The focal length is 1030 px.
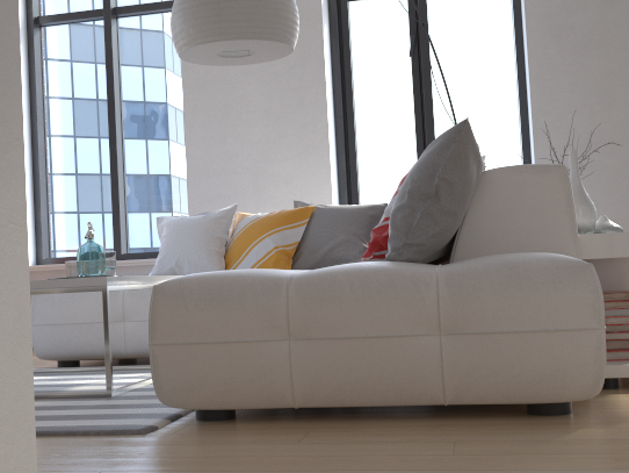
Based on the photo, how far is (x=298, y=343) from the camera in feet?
9.43

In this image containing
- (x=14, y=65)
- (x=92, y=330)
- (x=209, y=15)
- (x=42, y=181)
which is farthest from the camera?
(x=42, y=181)

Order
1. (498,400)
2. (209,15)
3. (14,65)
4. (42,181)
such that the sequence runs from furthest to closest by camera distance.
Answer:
(42,181)
(209,15)
(498,400)
(14,65)

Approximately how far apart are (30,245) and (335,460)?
5666mm

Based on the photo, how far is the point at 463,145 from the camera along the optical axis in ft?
10.3

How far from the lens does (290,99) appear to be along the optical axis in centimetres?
697

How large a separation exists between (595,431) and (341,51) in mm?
5168

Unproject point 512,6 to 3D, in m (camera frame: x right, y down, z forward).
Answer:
(1.34, -1.57, 7.17)

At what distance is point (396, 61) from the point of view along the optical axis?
7336 mm

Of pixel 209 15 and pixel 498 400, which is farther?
pixel 209 15

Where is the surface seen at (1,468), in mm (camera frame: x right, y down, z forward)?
(-335, 249, 1079)

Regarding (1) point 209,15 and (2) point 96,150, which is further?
(2) point 96,150

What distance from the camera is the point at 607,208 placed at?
6636 millimetres

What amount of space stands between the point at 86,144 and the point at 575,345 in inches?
219

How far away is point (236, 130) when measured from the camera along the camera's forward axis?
23.0ft

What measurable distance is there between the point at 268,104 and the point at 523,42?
1752 mm

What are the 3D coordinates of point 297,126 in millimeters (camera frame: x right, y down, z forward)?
(-116, -743, 6951)

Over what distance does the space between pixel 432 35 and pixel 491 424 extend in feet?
16.3

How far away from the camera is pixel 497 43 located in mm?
7235

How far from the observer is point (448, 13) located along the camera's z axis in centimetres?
729

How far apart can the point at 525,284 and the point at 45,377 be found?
2.62m

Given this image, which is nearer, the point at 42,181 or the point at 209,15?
the point at 209,15

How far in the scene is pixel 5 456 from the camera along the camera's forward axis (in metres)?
1.09
